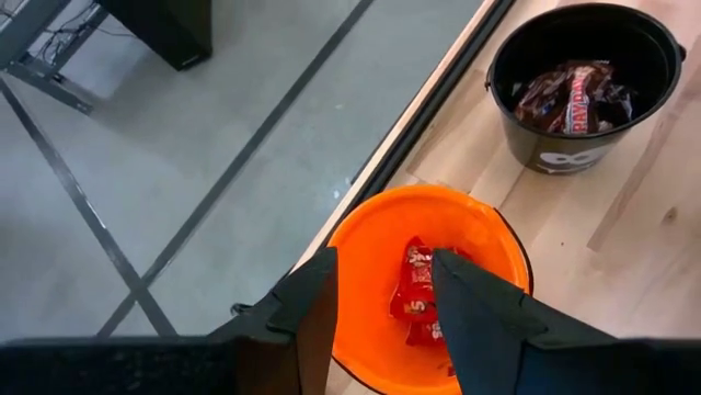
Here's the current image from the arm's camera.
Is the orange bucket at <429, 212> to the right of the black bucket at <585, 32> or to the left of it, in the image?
Left.
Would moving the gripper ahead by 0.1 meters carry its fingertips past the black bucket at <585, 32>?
No.
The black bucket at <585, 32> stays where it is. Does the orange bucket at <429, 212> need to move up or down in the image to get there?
Up.
